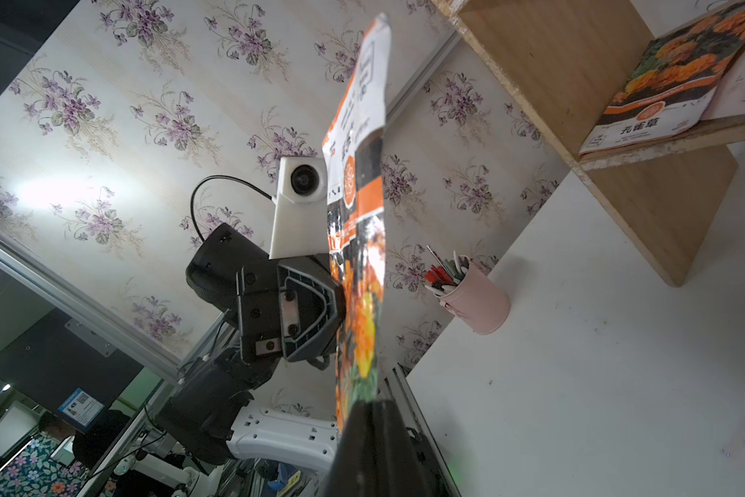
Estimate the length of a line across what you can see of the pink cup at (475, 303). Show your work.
Actual span ≈ 8.4 cm
Endpoints: (462, 319), (494, 283)
Span in the image = √((494 − 462)² + (319 − 283)²) = 48 px
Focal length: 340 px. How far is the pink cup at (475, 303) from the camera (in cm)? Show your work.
Distance = focal length × actual span / span in the image = 340 × 8.4 / 48 = 59.5 cm
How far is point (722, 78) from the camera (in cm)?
27.9
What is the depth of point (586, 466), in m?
0.375
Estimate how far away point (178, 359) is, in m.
0.713
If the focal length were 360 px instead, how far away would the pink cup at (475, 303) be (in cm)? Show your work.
Distance = focal length × actual span / span in the image = 360 × 8.4 / 48 = 63.0 cm
